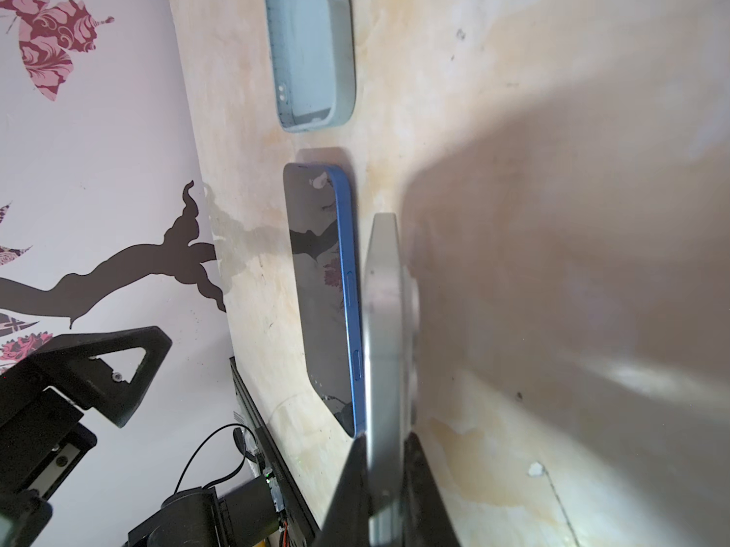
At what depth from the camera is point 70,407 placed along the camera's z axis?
8.77 inches

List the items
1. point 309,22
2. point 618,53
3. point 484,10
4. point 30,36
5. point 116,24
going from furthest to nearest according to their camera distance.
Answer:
point 116,24 → point 30,36 → point 309,22 → point 484,10 → point 618,53

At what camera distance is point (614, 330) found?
71 millimetres

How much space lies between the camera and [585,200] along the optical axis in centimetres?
7.1

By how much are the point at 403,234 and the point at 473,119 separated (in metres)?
0.05

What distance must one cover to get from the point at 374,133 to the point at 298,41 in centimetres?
7.8

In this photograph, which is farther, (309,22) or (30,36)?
(30,36)

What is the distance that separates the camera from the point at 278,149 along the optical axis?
229 millimetres

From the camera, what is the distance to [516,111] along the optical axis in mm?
80

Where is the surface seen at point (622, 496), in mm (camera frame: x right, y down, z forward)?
(62, 50, 77)

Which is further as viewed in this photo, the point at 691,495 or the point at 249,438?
the point at 249,438

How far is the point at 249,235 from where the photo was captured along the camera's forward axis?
346 millimetres

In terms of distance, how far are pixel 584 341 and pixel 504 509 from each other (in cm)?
6.9

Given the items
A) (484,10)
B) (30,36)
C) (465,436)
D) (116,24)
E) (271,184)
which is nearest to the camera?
(484,10)

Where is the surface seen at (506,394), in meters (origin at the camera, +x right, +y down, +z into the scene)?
(0.044, 0.035, 0.100)

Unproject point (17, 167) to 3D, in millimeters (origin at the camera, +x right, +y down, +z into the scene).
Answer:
(-489, -141, 494)

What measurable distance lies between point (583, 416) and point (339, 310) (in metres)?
0.12

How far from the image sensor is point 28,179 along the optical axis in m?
0.50

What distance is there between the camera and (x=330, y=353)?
0.648ft

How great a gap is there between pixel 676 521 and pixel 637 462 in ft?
0.04

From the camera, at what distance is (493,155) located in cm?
8.8

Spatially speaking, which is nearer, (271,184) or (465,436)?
(465,436)

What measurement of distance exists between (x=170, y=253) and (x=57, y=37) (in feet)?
1.05
